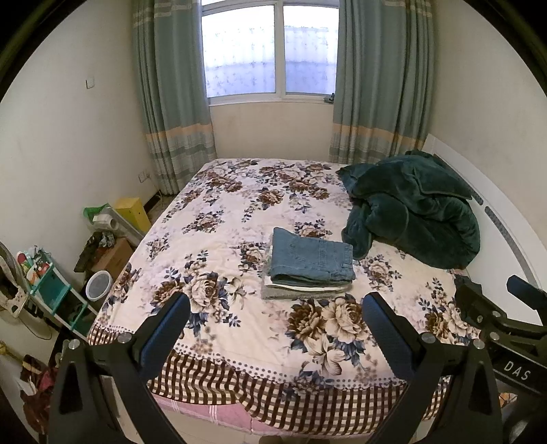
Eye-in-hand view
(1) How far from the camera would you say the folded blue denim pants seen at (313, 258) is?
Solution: Roughly 753 mm.
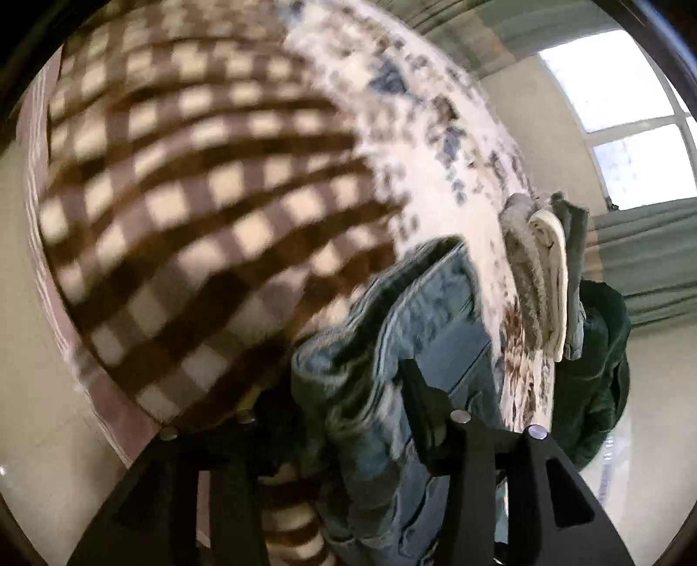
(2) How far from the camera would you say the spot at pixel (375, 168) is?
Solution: Roughly 187 mm.
